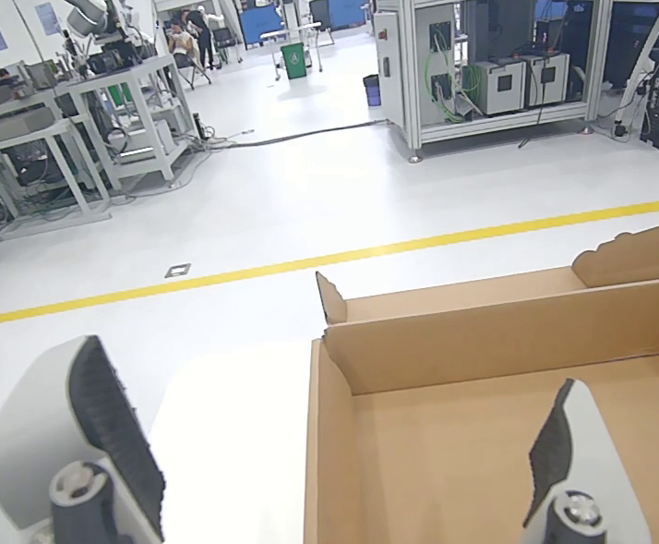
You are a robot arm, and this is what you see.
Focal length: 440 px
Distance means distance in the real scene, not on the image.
line length the point at (580, 328) to the point at (352, 278):
1.68 m
the point at (305, 90) to the point at (160, 199) straight line:
2.68 m
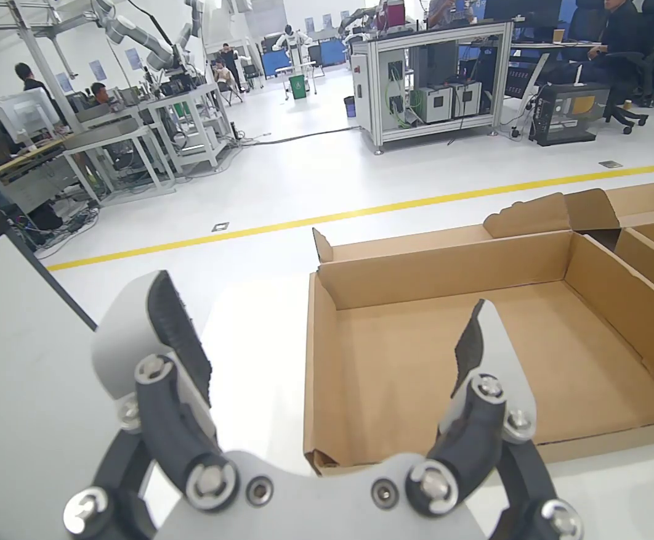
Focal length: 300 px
line length the point at (314, 347) to the point at (240, 169):
3.46 m
the point at (448, 15) to the point at (61, 13) straight line:
4.20 m
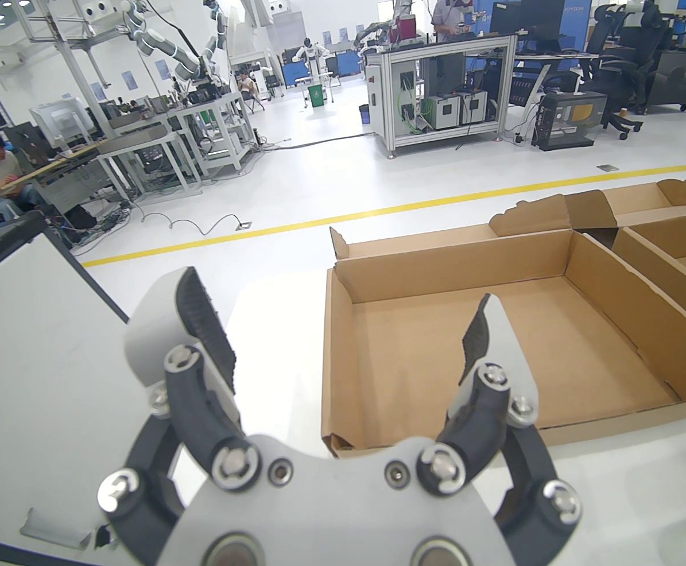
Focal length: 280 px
line length the point at (108, 414) to the point at (320, 442):
0.41 m
the point at (610, 94) to the point at (142, 168) straight line:
5.54 m
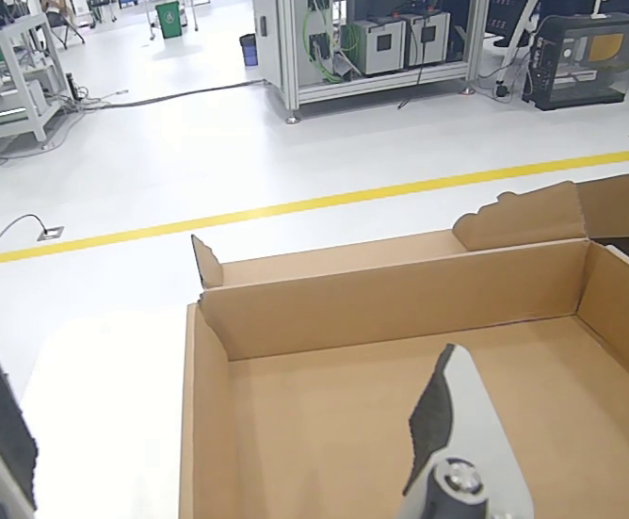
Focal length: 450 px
line length the point at (37, 105) to the point at (270, 443):
3.86 m
the point at (124, 74) to the point at (43, 316) straight line:
3.76 m
